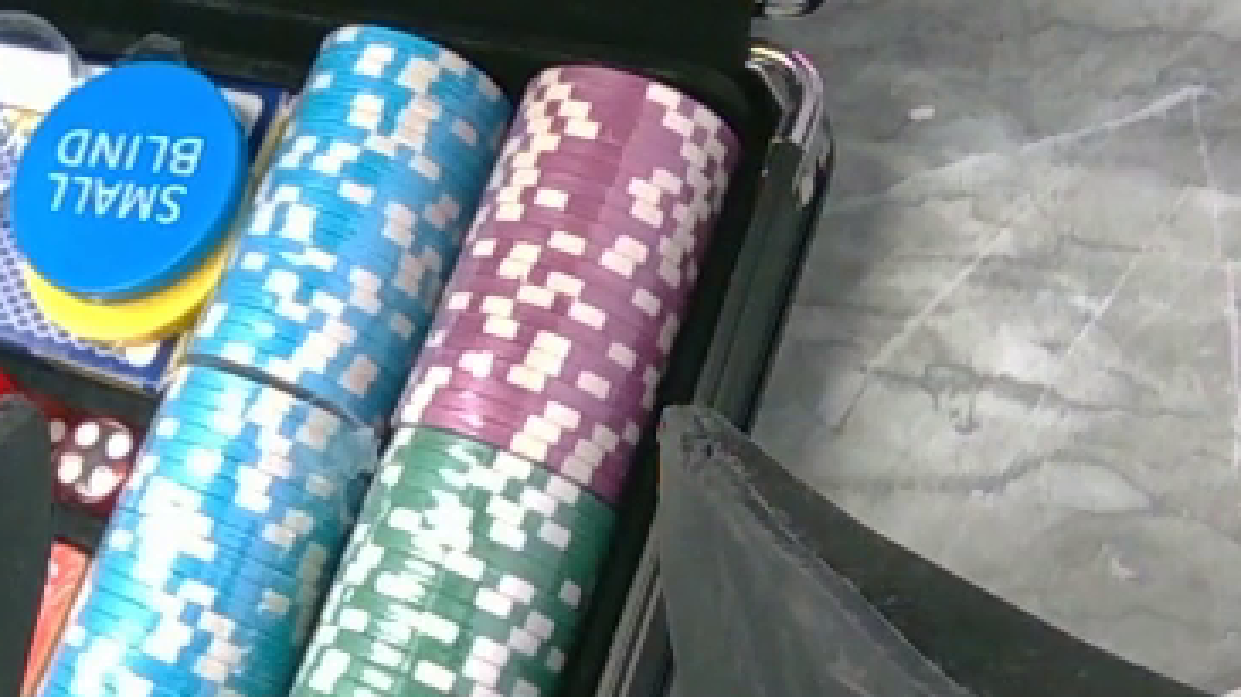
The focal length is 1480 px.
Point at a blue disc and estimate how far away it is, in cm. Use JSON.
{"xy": [130, 164], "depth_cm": 28.6}
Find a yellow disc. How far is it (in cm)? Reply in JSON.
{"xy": [151, 317], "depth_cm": 27.8}
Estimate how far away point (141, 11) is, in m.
0.309
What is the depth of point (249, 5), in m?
0.296
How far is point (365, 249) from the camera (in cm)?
25.5
